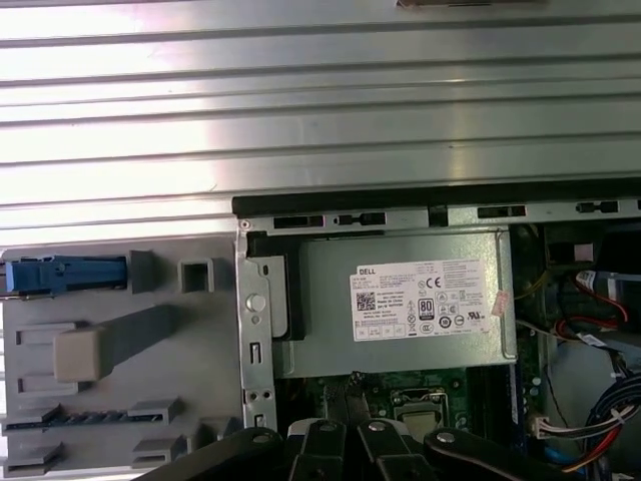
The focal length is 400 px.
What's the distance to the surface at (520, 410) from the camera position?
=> 13.2 in.
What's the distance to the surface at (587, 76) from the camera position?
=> 15.4 in.
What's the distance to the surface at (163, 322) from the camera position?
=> 14.0 in.
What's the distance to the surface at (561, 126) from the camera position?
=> 15.3 in.
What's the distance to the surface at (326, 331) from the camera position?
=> 8.7 in.
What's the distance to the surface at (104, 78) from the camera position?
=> 15.0 in.
